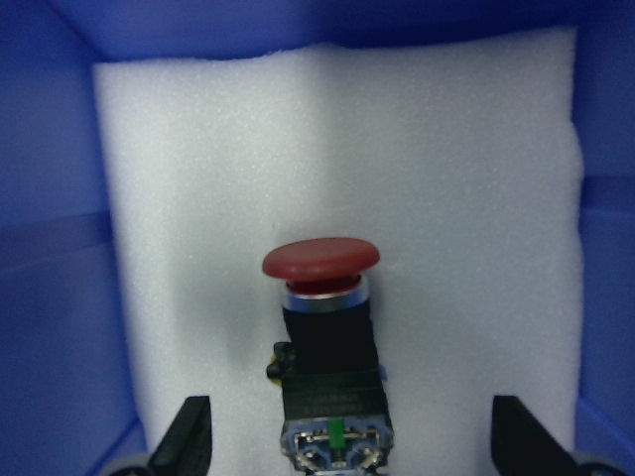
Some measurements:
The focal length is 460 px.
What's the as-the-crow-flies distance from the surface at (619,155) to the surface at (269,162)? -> 4.5 inches
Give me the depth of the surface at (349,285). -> 5.6 inches
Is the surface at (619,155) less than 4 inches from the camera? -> no
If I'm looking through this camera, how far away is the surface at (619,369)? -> 5.8 inches
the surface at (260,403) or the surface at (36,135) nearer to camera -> the surface at (36,135)
